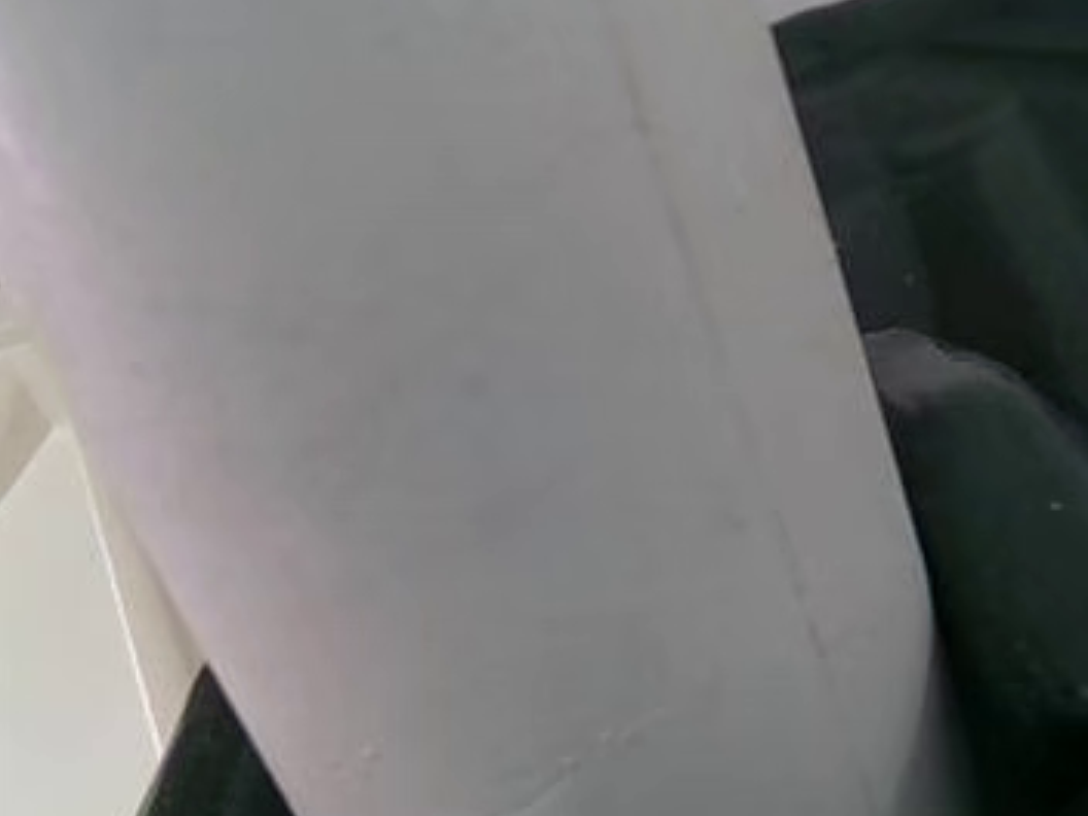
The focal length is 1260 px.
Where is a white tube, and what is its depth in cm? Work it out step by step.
Pixel: (301, 7)
Edge pixels: (96, 460), (781, 83)
Size in the image = sqrt((781 - 96)^2 + (460 - 83)^2) = 782 px
Actual size: about 3.8 cm
Distance = focal length * actual size / size in the image = 1260 * 3.8 / 782 = 6.1 cm
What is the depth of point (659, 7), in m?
0.063
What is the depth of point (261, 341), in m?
0.057
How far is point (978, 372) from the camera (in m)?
0.075
